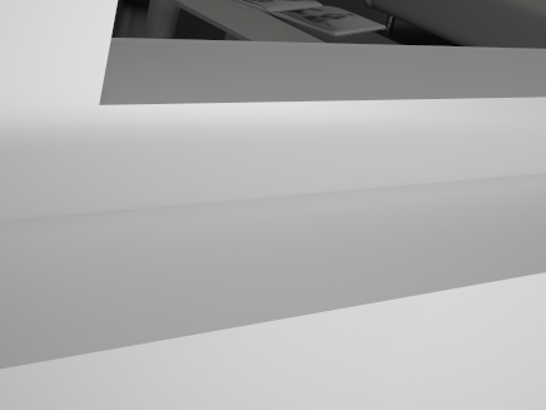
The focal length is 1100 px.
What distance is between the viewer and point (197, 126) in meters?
0.61

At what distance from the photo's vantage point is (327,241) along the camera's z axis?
24.4 inches

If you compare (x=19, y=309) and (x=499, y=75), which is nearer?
(x=19, y=309)

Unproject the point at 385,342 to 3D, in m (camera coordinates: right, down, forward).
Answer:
(0.13, 0.15, 1.30)

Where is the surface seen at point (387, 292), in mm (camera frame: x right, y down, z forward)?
(59, 44, 575)

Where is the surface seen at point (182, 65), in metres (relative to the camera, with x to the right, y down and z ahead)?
(-0.06, -0.08, 0.67)

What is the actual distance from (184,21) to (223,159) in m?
3.61

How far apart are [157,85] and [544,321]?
3.20 feet

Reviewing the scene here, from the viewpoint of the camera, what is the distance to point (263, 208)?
645 millimetres

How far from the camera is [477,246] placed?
2.15ft

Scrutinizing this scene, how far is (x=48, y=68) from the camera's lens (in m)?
0.54

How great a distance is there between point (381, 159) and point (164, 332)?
0.82 ft

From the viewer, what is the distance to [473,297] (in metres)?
1.36

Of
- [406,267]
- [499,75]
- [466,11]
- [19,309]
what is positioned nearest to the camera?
[19,309]

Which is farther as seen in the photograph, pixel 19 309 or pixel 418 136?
pixel 418 136

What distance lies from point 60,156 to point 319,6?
3458 millimetres

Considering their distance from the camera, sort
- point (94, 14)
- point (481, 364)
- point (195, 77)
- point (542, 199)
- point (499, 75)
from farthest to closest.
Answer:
1. point (481, 364)
2. point (499, 75)
3. point (542, 199)
4. point (195, 77)
5. point (94, 14)

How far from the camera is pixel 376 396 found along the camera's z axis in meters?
1.33

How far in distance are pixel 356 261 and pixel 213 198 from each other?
0.09m

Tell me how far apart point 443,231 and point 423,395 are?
0.75 meters

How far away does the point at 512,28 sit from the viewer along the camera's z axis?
4815 mm

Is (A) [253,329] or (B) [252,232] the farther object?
(A) [253,329]

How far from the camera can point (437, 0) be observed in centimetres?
515
